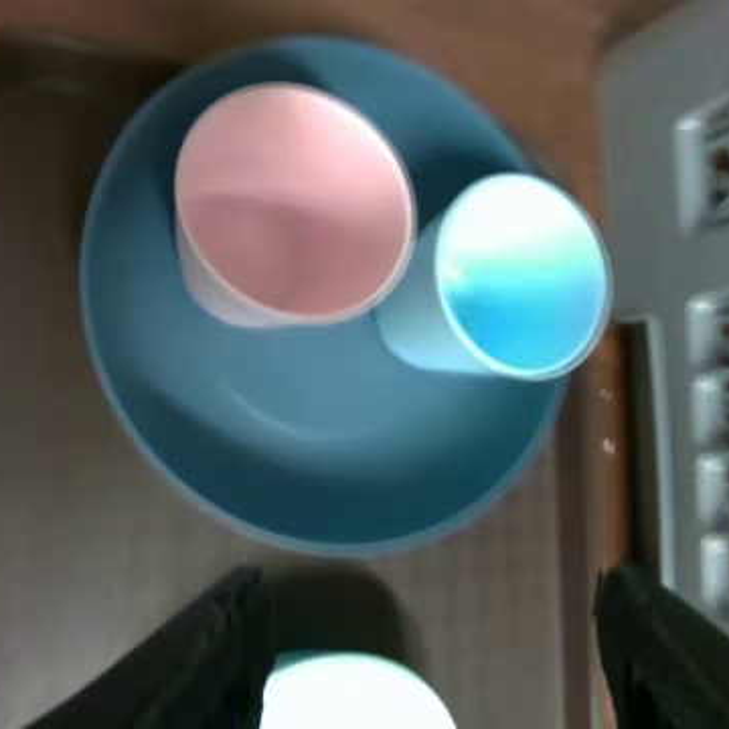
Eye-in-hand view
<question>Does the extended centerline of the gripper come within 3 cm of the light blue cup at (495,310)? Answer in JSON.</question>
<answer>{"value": false}</answer>
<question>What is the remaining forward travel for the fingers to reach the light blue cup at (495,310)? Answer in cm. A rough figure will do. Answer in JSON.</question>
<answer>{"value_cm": 21}</answer>
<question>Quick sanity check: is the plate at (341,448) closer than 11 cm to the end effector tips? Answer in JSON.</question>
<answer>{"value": false}</answer>
